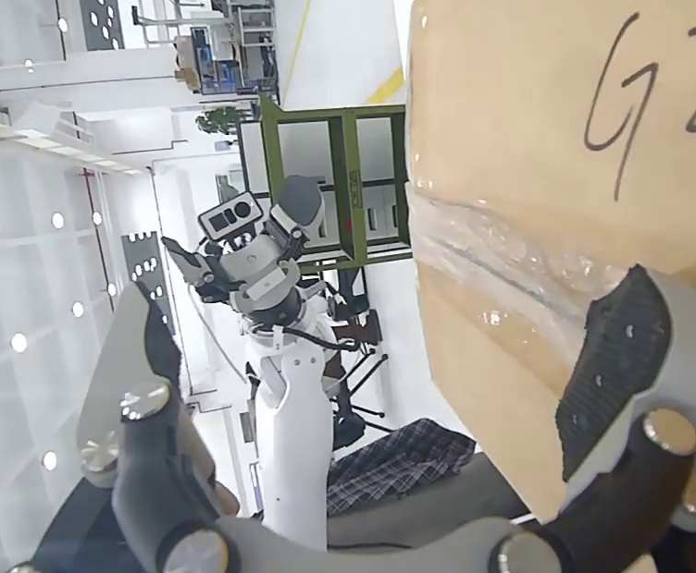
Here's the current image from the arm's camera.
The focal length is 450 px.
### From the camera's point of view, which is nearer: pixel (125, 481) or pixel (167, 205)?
Pixel (125, 481)

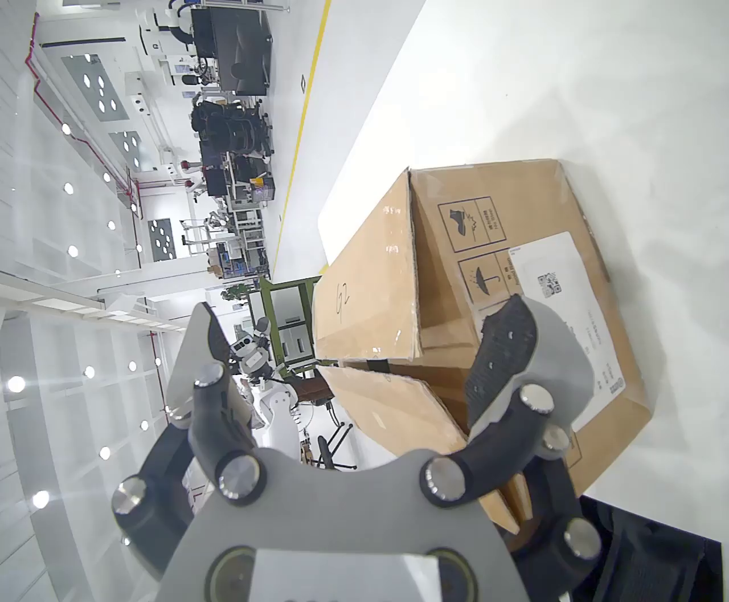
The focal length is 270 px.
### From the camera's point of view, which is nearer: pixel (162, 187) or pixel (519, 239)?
Pixel (519, 239)

